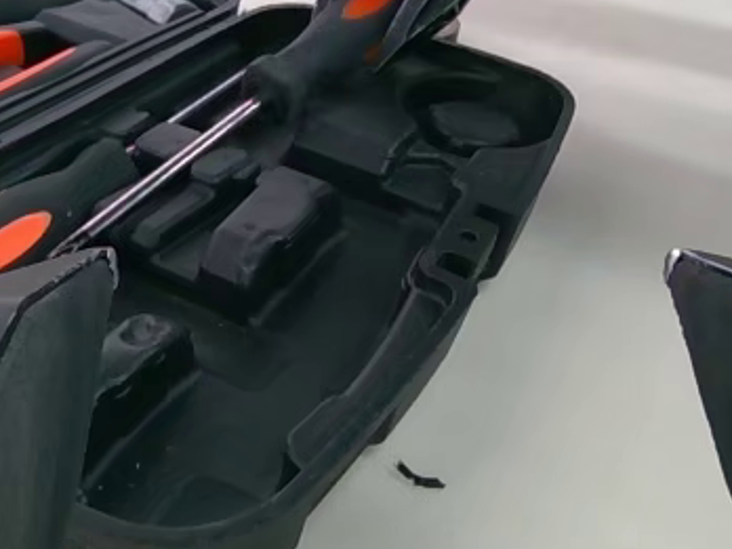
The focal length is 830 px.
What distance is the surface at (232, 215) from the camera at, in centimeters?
22.8
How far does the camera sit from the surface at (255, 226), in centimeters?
22.7
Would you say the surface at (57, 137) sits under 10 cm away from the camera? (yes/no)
no
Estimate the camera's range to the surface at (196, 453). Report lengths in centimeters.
18.2
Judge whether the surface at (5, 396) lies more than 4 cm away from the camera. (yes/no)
yes
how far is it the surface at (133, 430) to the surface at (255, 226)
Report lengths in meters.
0.068
